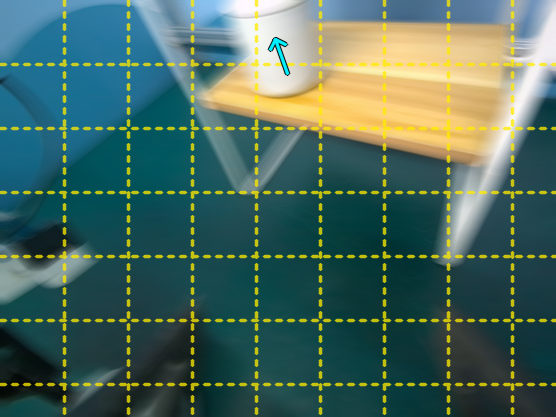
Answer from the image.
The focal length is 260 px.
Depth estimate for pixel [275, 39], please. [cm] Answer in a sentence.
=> Along the camera's viewing axis, pixel [275, 39] is 22.5 centimetres out.
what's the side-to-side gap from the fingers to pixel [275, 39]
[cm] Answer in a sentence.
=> The TCP must translate sideways to align with pixel [275, 39], by 3.6 centimetres to the left.
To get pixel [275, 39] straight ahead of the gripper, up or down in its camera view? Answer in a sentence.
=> Pointing the TCP at pixel [275, 39] means moving it in the image up.
